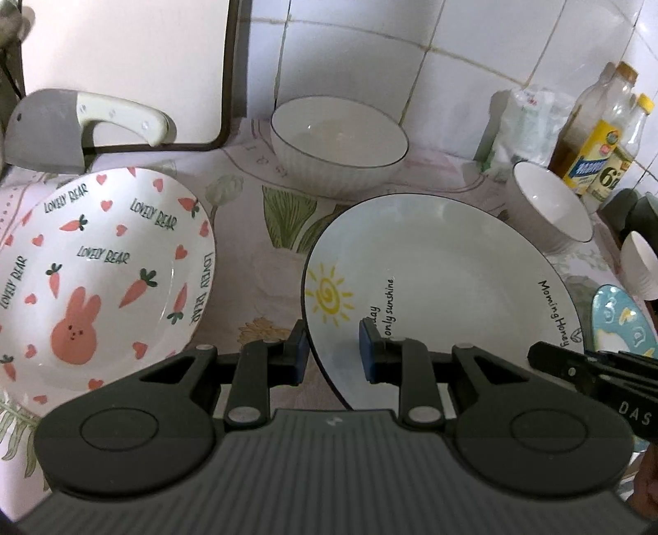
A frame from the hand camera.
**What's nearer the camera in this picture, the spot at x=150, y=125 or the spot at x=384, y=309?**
The spot at x=384, y=309.

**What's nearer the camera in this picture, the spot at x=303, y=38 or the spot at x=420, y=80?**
The spot at x=303, y=38.

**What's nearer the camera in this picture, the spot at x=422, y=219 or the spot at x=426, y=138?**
The spot at x=422, y=219.

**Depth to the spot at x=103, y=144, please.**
24.9 centimeters.

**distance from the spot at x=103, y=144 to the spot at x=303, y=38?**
24.1 centimeters.

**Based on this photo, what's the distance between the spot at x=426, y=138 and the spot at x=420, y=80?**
8.0 centimeters.

